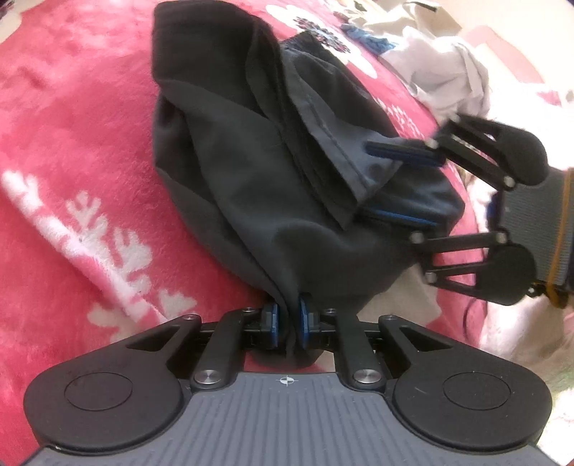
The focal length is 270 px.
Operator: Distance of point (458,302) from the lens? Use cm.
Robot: Around 27.1 centimeters
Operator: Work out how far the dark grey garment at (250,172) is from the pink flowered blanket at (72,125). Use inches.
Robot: Around 4.7 inches
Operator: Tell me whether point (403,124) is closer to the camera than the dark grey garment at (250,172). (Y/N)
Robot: N
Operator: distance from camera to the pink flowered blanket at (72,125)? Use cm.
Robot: Around 11.1 centimeters
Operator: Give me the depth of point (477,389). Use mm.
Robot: Around 47 millimeters
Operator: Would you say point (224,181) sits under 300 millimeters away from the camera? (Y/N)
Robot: Y
